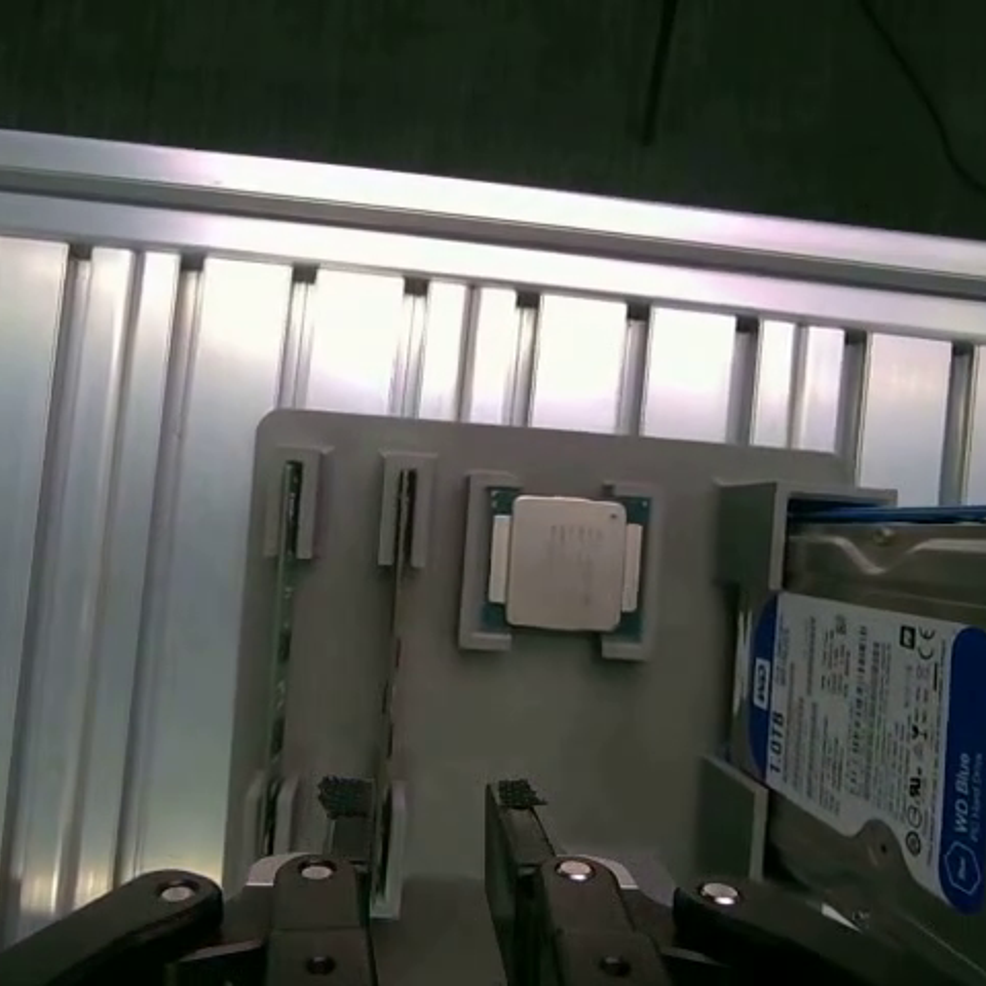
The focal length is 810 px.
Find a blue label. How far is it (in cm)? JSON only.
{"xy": [974, 666], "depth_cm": 16.6}
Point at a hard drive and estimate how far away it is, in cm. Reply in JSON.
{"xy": [892, 719], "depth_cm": 19.0}
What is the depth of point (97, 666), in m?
0.28
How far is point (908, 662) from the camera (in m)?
0.19
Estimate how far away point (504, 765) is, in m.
0.27
